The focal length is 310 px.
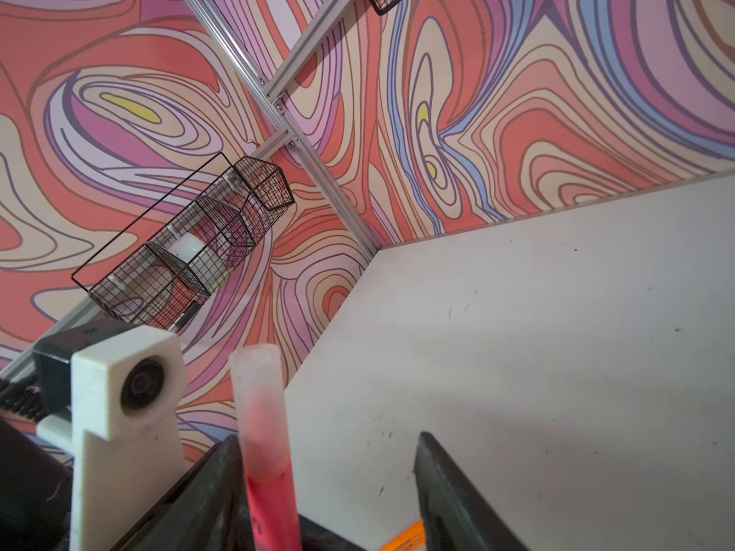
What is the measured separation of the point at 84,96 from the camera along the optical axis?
0.487 metres

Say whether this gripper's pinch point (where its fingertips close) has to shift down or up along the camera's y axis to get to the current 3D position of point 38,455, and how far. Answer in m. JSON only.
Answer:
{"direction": "down", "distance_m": 0.040}

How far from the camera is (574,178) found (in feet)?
1.786

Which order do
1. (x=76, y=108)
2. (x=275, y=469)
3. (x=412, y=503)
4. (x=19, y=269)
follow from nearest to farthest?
1. (x=275, y=469)
2. (x=412, y=503)
3. (x=19, y=269)
4. (x=76, y=108)

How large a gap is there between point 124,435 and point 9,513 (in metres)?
0.094

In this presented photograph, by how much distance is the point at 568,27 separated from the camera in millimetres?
434

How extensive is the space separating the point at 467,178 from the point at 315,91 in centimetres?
37.0

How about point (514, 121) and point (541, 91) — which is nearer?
point (541, 91)

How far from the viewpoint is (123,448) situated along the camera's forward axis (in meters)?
0.109

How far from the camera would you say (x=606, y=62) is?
0.440 m

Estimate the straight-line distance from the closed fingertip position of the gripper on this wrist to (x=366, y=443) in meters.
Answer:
0.372

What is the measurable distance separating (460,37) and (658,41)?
22.6 cm

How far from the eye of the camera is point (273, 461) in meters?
0.089

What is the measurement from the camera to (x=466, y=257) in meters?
0.604

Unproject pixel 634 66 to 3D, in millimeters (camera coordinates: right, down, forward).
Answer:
(321, -240, 432)

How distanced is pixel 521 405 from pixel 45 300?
2.291 feet

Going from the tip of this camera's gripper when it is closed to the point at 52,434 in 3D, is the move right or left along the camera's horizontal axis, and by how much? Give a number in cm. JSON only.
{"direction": "left", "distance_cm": 10.3}

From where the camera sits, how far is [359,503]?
37.0 centimetres

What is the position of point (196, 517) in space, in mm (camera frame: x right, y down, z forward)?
(-36, 47, 60)

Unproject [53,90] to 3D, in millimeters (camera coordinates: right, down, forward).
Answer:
(-543, -302, 459)

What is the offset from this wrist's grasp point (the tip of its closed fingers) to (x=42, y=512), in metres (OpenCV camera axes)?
(-0.143, 0.058, 0.035)

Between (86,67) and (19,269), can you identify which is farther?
(86,67)

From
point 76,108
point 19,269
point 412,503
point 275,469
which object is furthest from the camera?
point 76,108

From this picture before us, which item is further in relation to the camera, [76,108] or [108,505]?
[76,108]

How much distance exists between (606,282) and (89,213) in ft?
2.559

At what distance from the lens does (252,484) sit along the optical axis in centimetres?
8.9

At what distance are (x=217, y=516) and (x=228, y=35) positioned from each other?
86.1cm
